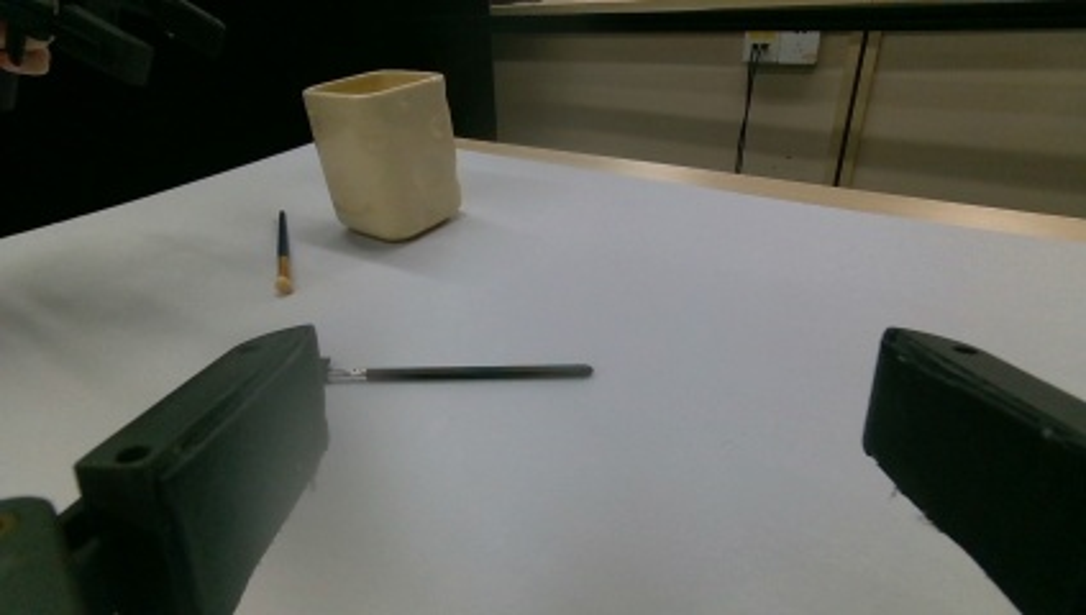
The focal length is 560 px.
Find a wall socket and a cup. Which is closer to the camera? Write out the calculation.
Wall socket: at (790, 47), depth ≈ 129.8 cm
Cup: at (377, 111), depth ≈ 36.9 cm
Depths: 36.9 < 129.8
Closer: cup
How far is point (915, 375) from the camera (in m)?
0.076
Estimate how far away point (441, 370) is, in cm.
28.5
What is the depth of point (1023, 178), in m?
1.199
